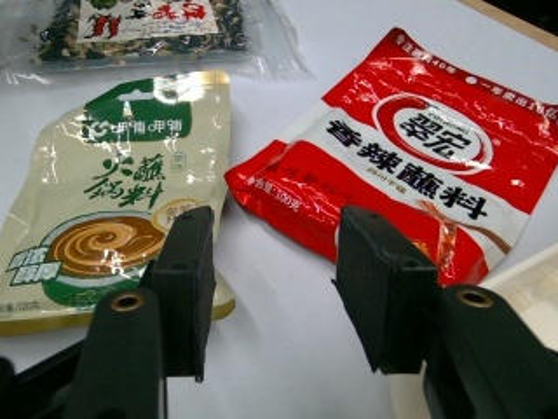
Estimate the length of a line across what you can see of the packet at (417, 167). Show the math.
Actual size: about 15.4 cm
Endpoints: (310, 108), (522, 226)
Size in the image = sqrt((522 - 310)^2 + (226 - 108)^2) = 243 px
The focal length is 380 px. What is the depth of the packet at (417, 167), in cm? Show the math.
Distance = focal length * actual size / size in the image = 380 * 15.4 / 243 = 24.1 cm
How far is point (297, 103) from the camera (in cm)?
29.2
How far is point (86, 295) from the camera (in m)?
0.173
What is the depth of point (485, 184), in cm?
24.3
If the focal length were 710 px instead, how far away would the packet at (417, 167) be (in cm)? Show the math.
Distance = focal length * actual size / size in the image = 710 * 15.4 / 243 = 45.0 cm
